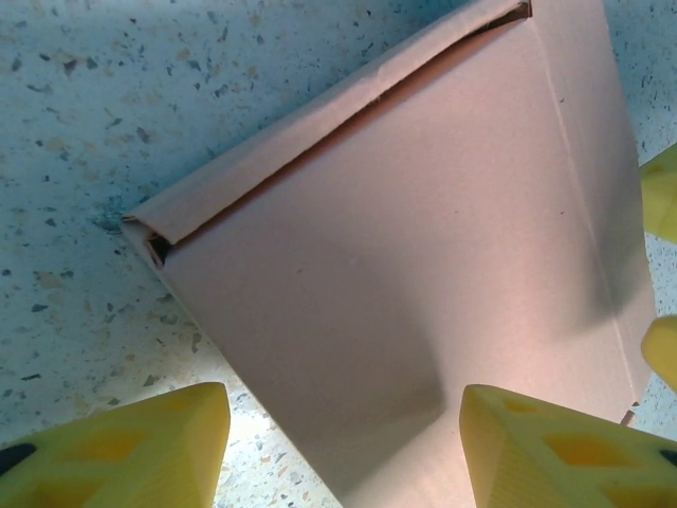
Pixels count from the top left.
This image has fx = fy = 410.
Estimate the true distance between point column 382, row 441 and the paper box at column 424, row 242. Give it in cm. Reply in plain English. From point column 382, row 441 to the paper box at column 424, row 242 it is 5cm.
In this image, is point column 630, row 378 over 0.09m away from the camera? Yes
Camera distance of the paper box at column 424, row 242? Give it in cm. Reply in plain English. From the viewpoint of this photo, the paper box at column 424, row 242 is 9cm away.
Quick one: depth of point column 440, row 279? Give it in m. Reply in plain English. Point column 440, row 279 lies at roughly 0.09m from the camera.
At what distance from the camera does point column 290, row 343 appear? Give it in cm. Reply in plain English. The z-distance from the camera to point column 290, row 343 is 8cm.
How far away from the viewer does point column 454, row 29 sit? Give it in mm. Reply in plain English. Measured from the camera, point column 454, row 29 is 86mm away.
